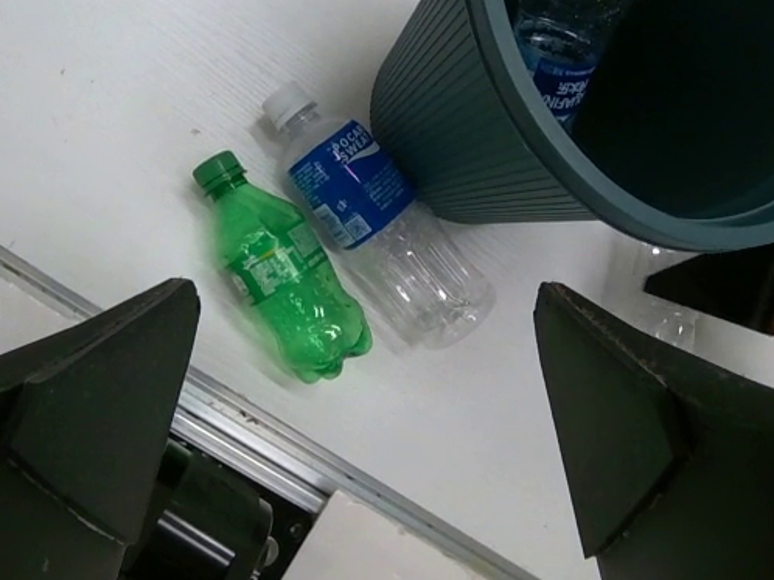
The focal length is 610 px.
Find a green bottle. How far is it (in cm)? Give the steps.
Pixel: (269, 249)
Edge pixels: (210, 159), (343, 363)
Size in the image = √((343 − 210)² + (363 − 159)²) = 244 px
Real size ≈ 15.7 cm
Depth = focal length × real size / size in the image = 610 × 15.7 / 244 = 39.2 cm
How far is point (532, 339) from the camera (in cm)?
49.4
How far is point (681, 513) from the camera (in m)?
0.074
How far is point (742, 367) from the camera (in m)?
0.555
